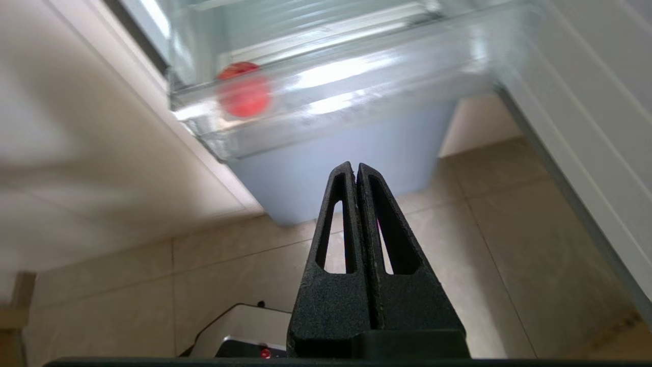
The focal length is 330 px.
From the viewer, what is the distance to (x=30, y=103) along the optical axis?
62.6 cm

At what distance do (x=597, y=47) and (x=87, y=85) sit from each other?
78.5 cm

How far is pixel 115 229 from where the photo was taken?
118.2 centimetres

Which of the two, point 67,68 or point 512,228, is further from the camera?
point 512,228

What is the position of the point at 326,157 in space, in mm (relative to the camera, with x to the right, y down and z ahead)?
(-4, -71, 905)

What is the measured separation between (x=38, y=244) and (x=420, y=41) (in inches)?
55.10

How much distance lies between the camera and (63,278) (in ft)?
4.509

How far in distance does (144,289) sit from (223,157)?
43.37 inches

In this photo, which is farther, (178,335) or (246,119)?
(178,335)

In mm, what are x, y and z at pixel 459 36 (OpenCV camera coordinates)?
(159, -177, 395)

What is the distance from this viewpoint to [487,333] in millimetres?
1107

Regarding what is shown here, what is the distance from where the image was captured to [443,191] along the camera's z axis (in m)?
1.315

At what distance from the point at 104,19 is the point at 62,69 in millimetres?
139

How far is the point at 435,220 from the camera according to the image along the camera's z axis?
1.275 meters

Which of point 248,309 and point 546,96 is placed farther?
point 248,309

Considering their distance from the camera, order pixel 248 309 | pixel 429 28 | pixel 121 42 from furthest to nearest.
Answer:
pixel 248 309, pixel 121 42, pixel 429 28

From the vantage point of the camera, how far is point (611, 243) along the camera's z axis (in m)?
0.397

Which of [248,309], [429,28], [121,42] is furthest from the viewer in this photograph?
[248,309]

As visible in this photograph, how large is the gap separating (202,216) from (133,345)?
55.0 centimetres

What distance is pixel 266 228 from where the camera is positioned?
134.5cm

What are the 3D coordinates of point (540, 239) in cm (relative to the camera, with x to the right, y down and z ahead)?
(78.0, 20.5, 120.0)

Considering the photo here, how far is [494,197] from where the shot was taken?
128.0 centimetres

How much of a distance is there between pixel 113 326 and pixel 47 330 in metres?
0.283
